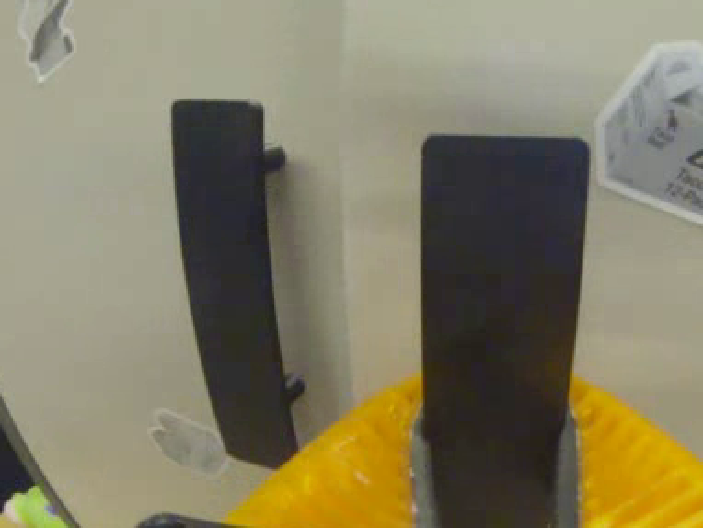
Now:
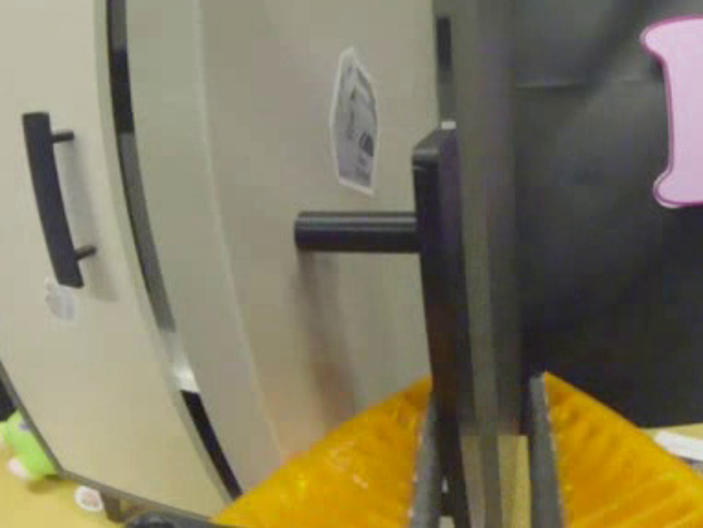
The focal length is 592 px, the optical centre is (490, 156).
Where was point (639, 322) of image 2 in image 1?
out of view
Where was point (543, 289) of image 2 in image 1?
out of view
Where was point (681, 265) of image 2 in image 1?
out of view
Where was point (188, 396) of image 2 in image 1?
out of view
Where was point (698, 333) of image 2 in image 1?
out of view
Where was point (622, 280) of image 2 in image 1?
out of view
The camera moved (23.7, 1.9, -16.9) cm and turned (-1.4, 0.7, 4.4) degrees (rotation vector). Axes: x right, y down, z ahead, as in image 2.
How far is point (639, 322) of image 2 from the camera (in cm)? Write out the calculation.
In image 1: out of view, so can't triangulate
Estimated depth ≈ 91.9 cm
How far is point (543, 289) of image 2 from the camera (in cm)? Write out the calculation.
In image 1: out of view, so can't triangulate
Estimated depth ≈ 91.2 cm
